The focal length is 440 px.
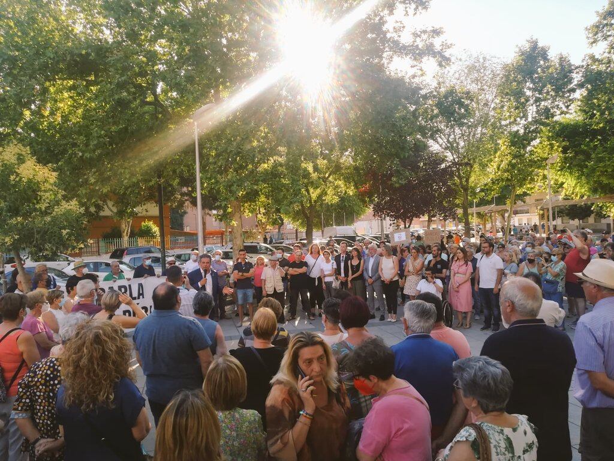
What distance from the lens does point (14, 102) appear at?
14.8m

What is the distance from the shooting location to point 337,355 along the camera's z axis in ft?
11.3

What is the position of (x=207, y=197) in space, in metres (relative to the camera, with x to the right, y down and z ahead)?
(-7.92, -2.59, 34.72)

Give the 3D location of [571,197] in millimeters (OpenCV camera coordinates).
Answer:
(21790, -2690, 36000)

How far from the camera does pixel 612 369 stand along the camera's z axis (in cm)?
294

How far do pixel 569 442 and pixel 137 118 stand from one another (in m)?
16.8

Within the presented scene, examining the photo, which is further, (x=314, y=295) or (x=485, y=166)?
(x=485, y=166)

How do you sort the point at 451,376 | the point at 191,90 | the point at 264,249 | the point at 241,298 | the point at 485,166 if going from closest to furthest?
the point at 451,376
the point at 241,298
the point at 191,90
the point at 264,249
the point at 485,166

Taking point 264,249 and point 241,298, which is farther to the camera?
point 264,249

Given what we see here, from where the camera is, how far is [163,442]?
2.06 meters

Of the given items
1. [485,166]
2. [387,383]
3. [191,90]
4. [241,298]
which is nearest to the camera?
[387,383]

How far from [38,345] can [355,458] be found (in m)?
3.54

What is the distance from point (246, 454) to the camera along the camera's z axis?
2545 mm

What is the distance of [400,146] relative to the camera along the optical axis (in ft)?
57.1

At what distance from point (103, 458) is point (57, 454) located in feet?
2.19

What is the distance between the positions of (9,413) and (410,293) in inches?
336

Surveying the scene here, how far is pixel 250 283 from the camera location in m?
11.6

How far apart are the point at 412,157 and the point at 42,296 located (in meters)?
20.5

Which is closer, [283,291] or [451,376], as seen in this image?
[451,376]

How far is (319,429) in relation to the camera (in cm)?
261

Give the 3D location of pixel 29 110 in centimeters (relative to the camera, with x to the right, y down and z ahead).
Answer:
(-1003, -435, 1582)

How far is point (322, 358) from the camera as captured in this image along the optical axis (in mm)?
2779

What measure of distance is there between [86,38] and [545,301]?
55.4ft
